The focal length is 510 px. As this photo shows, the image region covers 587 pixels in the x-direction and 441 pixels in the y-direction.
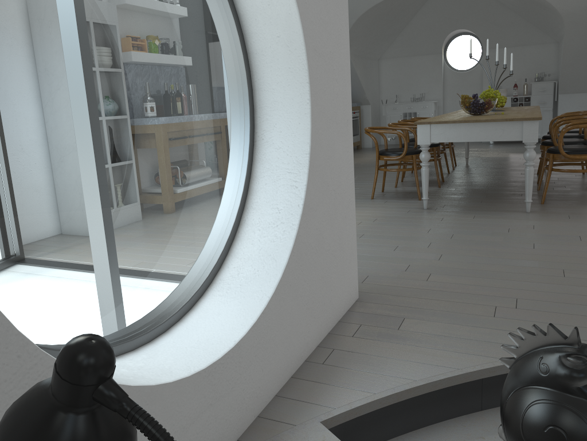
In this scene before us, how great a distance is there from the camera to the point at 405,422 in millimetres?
1824

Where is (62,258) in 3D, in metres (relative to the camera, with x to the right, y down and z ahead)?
(-8.38, 1.93, 18.40)

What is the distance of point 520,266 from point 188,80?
3444 centimetres

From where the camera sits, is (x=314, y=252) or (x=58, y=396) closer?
(x=58, y=396)

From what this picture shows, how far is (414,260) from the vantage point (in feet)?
10.6

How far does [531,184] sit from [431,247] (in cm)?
137

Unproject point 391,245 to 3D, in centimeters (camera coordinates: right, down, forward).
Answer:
(69, 28, 358)

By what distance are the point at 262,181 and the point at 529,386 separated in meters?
1.20

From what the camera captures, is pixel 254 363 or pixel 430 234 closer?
pixel 254 363

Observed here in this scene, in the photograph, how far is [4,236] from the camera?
35.5m

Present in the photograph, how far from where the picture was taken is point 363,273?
3042 mm

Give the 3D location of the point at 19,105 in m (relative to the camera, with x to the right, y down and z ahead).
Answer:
(-9.88, -3.60, 18.34)

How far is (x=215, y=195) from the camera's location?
3560cm

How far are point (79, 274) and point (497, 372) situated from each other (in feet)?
60.3

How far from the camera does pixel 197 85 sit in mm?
35090

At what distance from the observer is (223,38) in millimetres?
16980

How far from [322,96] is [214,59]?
3490 centimetres

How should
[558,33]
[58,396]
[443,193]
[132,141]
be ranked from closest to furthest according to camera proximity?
1. [58,396]
2. [443,193]
3. [558,33]
4. [132,141]

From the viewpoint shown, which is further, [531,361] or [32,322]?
[32,322]

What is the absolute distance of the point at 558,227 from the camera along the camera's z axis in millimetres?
3798

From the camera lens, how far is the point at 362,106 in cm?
1089

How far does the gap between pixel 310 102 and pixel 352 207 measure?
0.70 m

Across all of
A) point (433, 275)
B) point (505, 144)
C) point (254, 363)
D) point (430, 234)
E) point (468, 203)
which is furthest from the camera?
point (505, 144)
